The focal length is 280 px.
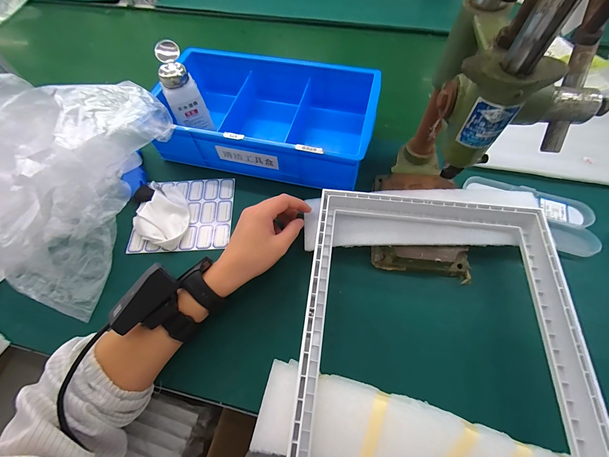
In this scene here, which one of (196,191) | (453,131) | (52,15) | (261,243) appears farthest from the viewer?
(52,15)

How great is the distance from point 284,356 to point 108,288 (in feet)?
0.848

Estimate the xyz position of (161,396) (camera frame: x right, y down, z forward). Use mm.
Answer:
(-372, 435, 716)

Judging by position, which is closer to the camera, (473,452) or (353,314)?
(473,452)

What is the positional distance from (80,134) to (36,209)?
0.356 feet

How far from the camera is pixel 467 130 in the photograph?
0.791 feet

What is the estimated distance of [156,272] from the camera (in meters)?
0.281

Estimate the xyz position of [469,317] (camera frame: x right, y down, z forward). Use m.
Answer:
(0.214, 0.115, 0.358)

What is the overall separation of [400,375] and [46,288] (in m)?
0.488

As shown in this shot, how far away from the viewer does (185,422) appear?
691mm

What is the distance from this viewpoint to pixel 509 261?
35.0 cm

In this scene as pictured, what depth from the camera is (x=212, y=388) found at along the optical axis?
319mm

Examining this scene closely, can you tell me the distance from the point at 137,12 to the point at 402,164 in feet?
2.836

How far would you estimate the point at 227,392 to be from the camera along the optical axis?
0.316 metres

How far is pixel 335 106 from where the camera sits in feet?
1.661

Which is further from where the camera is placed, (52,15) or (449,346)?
(52,15)

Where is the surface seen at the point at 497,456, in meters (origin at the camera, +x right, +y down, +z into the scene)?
(0.174, 0.206, 0.249)

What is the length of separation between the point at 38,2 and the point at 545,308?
1.328 meters

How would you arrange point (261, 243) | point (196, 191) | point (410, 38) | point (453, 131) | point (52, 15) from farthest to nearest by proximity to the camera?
point (52, 15) > point (410, 38) > point (196, 191) > point (261, 243) > point (453, 131)

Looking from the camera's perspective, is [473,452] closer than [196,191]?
Yes

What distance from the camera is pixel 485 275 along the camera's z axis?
1.185ft

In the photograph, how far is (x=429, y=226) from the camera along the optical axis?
0.358 meters

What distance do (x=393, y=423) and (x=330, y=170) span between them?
0.998 ft
